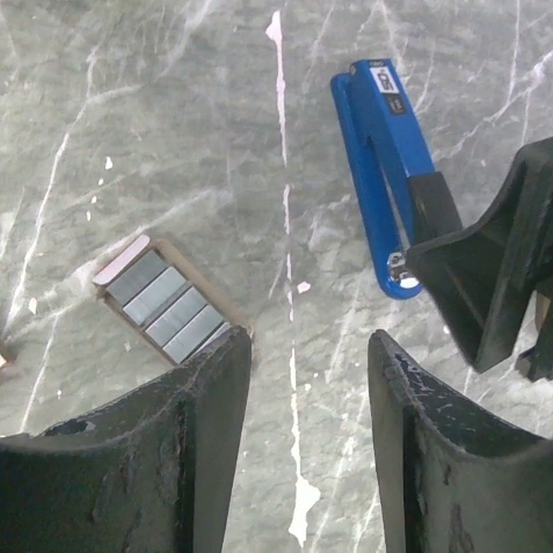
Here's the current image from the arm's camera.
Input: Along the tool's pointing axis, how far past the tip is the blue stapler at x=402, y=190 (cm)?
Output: 14.1 cm
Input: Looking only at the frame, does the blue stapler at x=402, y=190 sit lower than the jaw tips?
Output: No
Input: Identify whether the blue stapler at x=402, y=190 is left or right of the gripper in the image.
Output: Right
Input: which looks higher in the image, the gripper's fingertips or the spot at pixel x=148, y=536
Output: The gripper's fingertips
